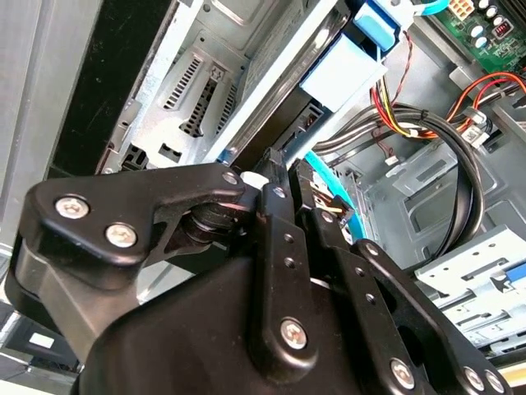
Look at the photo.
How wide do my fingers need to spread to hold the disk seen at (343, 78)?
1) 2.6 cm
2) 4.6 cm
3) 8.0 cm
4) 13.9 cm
1)
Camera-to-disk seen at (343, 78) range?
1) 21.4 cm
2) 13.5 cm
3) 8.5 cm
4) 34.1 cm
2)
